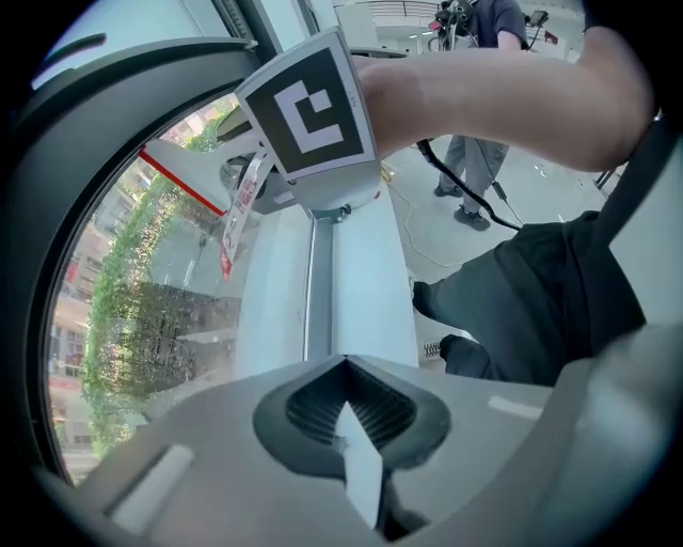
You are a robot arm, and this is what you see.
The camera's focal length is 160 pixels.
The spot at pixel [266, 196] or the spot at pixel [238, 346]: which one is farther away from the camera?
spot at pixel [238, 346]
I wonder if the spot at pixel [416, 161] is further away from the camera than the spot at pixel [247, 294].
Yes.
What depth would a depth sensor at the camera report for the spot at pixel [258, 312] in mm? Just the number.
713
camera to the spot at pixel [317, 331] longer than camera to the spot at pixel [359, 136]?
Yes.
